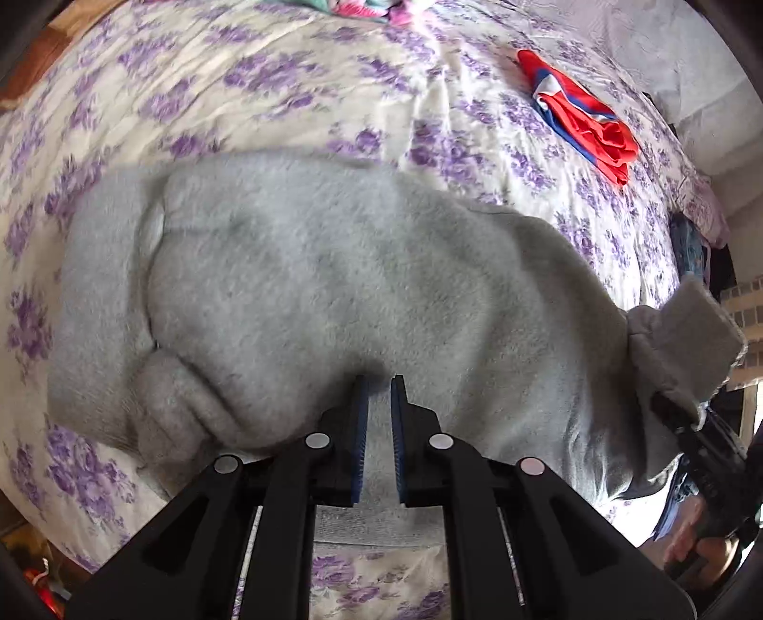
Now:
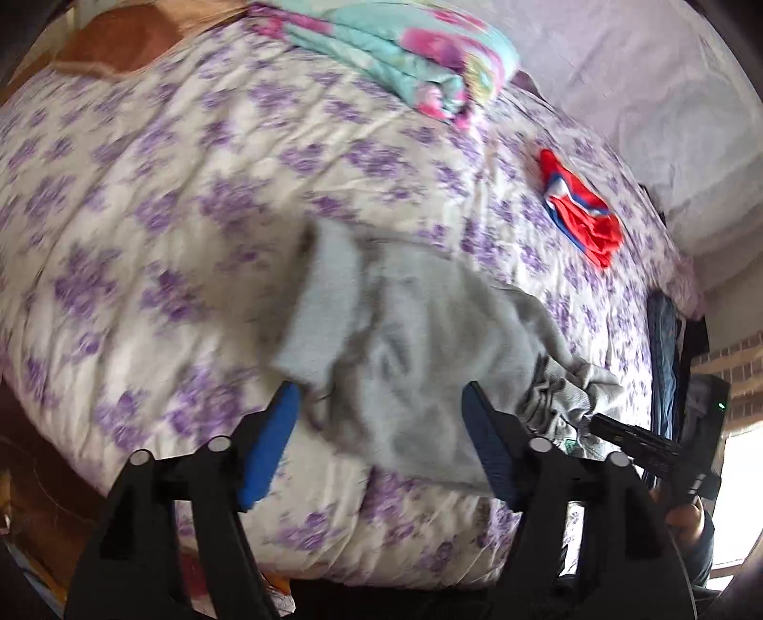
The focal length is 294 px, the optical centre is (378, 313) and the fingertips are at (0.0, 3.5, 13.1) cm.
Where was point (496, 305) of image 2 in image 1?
[480, 241]
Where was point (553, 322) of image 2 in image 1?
[580, 257]
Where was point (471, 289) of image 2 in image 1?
[425, 216]
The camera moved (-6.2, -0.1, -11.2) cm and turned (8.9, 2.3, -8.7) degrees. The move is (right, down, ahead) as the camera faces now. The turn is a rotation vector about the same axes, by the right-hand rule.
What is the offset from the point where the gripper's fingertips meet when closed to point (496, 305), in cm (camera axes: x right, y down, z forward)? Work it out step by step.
Same point in image 1: (480, 241)
Lens distortion: too large to triangulate
Estimated depth ≈ 26.9 cm
Right of the camera ≈ 11.5 cm
Down from the camera ≈ -0.7 cm
Offset = (right, down, depth) - fingertips = (11.5, -0.7, 26.9) - (0.0, 3.5, 13.1) = (11.5, -4.2, 13.8) cm
Between the fingers? no
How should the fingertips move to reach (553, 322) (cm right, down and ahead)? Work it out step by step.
Same point in image 1: (580, 257)
Lens distortion: too large to triangulate
Estimated depth ≈ 29.4 cm
Right of the camera ≈ 20.2 cm
Down from the camera ≈ 1.1 cm
Offset = (right, down, depth) - fingertips = (20.2, 1.1, 29.4) - (0.0, 3.5, 13.1) = (20.2, -2.4, 16.3) cm
Between the fingers? no
